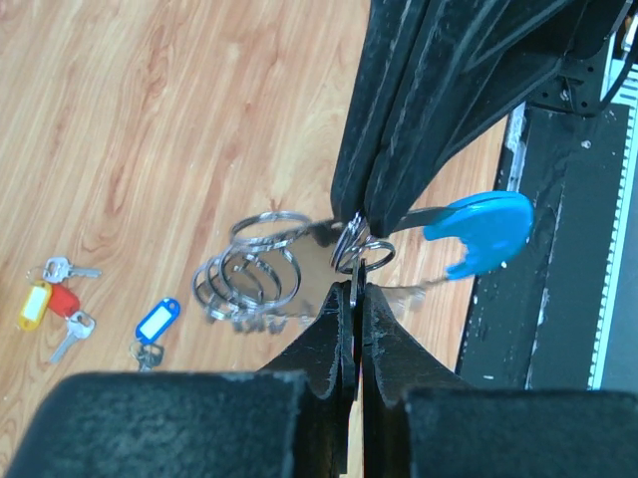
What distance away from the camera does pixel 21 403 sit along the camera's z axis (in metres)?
0.42

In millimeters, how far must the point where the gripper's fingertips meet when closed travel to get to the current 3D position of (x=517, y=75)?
84

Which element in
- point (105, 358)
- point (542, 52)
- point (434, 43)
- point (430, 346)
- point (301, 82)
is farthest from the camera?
point (301, 82)

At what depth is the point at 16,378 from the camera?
0.42 metres

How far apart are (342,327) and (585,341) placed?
37.0 centimetres

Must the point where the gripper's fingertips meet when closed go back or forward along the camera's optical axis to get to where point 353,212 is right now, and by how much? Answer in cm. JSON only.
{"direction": "back", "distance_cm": 5.3}

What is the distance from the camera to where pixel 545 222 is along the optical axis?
399 millimetres

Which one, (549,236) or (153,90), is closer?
(549,236)

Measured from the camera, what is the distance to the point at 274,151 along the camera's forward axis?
44.0 cm

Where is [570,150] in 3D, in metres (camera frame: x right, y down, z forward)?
(0.252, -0.088, 0.407)

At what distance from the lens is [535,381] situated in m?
0.37

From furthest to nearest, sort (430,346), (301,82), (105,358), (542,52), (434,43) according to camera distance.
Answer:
(301,82)
(105,358)
(430,346)
(542,52)
(434,43)

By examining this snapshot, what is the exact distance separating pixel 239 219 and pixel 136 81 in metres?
0.19

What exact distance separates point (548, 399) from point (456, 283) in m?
0.39

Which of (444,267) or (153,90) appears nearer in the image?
(444,267)

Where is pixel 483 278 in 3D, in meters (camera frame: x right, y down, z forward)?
(0.157, 0.037, 0.395)

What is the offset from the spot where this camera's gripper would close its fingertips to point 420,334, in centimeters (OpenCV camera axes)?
(8.1, 7.0, 24.7)

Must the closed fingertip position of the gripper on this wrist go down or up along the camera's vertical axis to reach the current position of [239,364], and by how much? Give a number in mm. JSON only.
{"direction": "down", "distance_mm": 98}

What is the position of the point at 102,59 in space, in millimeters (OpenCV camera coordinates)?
(-227, -190, 477)

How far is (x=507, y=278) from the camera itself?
392 millimetres

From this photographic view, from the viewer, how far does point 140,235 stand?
43.8cm

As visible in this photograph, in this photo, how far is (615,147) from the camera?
402mm

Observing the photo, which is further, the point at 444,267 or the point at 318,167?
the point at 318,167

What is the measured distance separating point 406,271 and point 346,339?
31.9 cm

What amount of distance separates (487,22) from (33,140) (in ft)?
1.67

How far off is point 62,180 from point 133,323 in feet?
0.54

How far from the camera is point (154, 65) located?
0.47 metres
